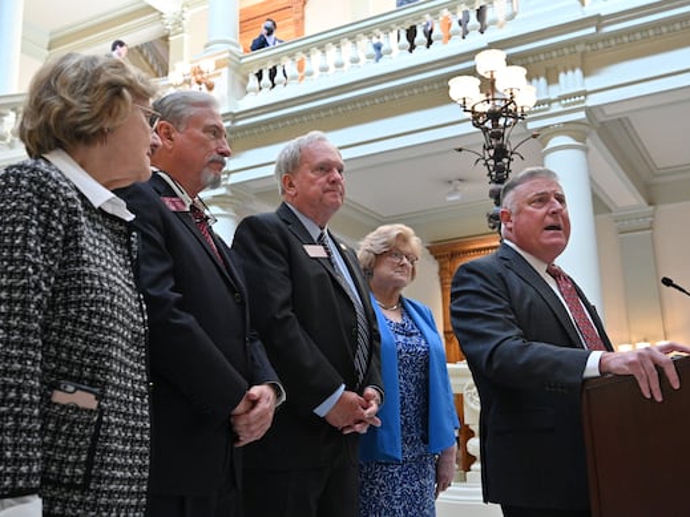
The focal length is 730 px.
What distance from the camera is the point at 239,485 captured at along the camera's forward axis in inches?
68.8

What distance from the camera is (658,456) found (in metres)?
1.37

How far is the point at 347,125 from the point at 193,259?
6049 millimetres

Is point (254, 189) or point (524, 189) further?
point (254, 189)

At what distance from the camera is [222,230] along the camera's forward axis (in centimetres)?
822

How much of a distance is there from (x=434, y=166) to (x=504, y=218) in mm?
6268

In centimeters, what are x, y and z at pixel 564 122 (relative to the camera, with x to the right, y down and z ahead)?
(192, -119, 632)

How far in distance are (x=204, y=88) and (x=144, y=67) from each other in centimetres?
711

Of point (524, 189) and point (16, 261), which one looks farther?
point (524, 189)

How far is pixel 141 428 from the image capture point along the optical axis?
52.1 inches

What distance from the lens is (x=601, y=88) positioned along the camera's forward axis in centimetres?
631

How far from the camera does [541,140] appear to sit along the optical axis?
654cm

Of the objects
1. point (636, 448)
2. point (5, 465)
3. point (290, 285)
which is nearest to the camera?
point (5, 465)

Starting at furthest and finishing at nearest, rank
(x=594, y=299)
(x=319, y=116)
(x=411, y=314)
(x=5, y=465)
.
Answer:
(x=319, y=116) → (x=594, y=299) → (x=411, y=314) → (x=5, y=465)

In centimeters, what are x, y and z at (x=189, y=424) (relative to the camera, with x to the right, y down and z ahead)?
(-35, 37, 164)

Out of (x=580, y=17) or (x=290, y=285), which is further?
(x=580, y=17)

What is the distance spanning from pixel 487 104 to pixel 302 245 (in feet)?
12.8

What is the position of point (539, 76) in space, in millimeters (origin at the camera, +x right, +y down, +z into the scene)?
(1751, -1643, 6529)

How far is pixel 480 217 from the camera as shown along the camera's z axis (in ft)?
33.0

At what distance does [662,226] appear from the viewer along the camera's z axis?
8.92m

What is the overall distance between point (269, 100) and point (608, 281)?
4702 mm

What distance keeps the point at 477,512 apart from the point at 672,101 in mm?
4140

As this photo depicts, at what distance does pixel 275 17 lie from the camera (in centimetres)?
1306
